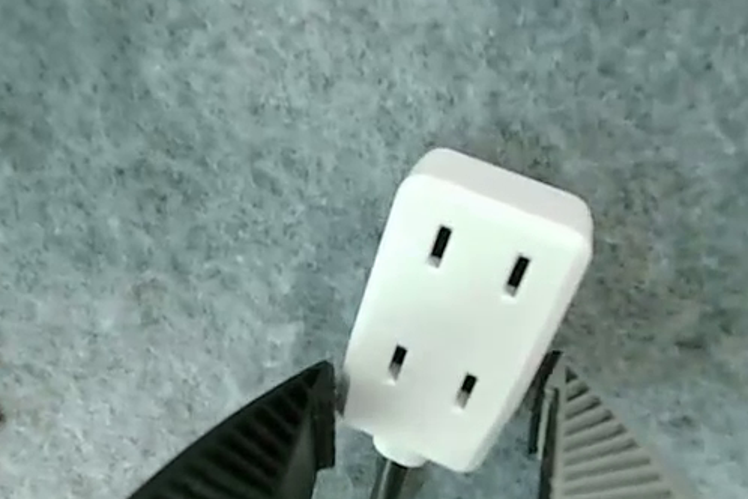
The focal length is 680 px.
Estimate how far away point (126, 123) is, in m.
0.13
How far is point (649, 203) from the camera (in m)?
0.11
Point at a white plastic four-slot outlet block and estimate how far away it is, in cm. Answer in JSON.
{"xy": [466, 316], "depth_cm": 10.7}
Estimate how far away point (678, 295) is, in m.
0.11
